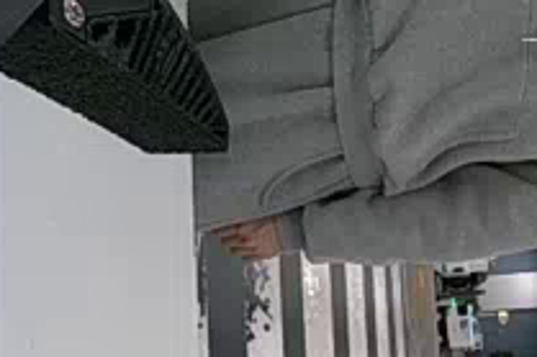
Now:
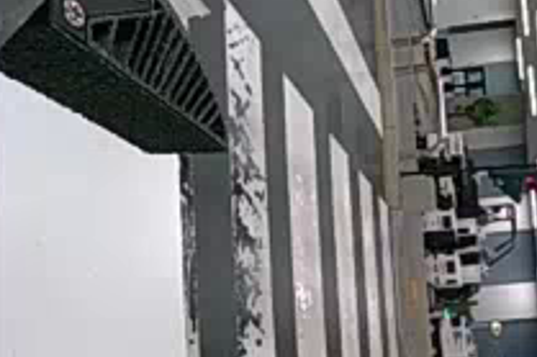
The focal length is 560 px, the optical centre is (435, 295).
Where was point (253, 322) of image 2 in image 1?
[261, 307]
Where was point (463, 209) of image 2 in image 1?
hidden
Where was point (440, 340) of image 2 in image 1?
[447, 328]
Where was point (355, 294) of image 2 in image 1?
[363, 281]
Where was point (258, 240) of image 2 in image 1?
hidden
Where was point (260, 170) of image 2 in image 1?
hidden
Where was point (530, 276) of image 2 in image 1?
out of view
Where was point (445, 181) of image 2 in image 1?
hidden
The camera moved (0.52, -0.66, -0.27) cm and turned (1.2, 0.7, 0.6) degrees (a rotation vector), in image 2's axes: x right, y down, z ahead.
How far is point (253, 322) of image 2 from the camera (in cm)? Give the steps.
Same point in image 1: (261, 307)
Lens distortion: small
Corrected for the turn = (261, 307) rotated by (-1.2, -0.7, -0.6) degrees = (254, 321)
Disparity in x = 254 - 253 = 1 px, too small to triangulate
Depth by eye: about 257.0 cm
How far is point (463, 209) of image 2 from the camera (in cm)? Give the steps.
Same point in image 1: hidden, so can't triangulate
Depth by eye: about 1023.2 cm
